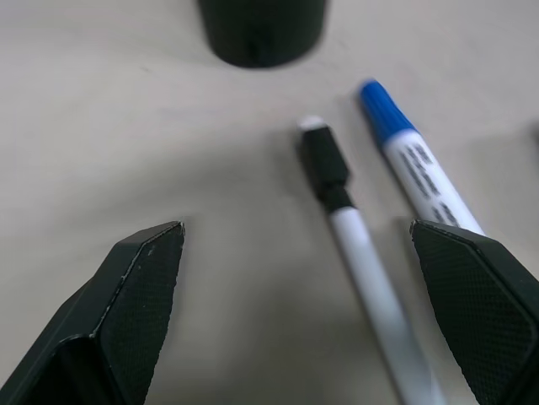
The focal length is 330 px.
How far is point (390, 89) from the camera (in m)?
0.140
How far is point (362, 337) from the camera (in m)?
0.091
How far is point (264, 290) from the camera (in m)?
0.098
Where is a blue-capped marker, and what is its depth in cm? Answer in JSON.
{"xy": [436, 202], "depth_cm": 10.0}
